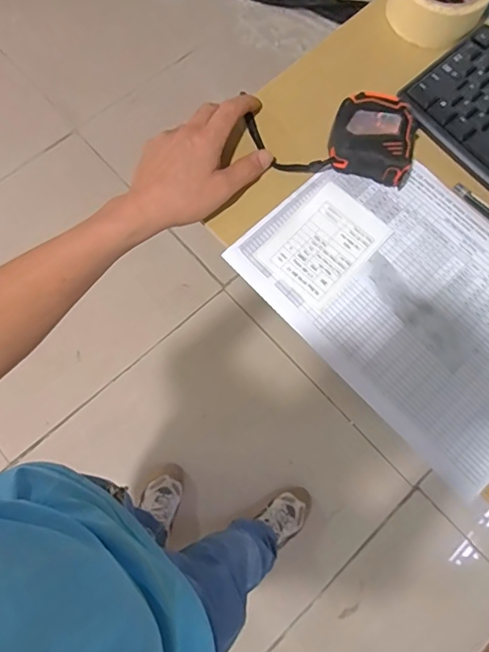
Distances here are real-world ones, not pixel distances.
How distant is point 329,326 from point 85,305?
3.746ft

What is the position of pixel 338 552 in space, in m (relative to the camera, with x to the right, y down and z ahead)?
(0.250, 0.605, 1.376)

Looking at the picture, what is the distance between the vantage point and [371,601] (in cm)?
132.3

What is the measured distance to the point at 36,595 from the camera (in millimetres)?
334

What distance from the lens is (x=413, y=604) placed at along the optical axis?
1.285 metres

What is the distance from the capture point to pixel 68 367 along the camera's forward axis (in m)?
1.457

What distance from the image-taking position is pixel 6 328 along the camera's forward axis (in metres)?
0.393

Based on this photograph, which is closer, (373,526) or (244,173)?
(244,173)

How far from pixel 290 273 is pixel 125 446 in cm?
111.5

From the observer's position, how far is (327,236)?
18.17 inches

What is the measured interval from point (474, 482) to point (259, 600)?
112.3 cm

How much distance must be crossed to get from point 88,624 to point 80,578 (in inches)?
1.86

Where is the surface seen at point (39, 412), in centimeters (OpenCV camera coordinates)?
(-59.6, 25.0, 142.5)

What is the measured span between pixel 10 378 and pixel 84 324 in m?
0.258

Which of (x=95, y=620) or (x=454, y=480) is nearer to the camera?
(x=95, y=620)

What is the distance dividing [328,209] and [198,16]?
67.50 inches

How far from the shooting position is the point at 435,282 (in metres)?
0.458

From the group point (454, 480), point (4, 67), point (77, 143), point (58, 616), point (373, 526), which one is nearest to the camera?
point (58, 616)

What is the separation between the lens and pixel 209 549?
0.820 m

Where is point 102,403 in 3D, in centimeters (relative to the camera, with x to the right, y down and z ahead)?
(-42.1, 22.8, 145.8)

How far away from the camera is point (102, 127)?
1665mm

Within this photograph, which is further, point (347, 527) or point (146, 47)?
point (146, 47)

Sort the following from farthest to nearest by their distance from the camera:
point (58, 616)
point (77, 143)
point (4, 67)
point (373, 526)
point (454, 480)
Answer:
point (4, 67), point (77, 143), point (373, 526), point (454, 480), point (58, 616)
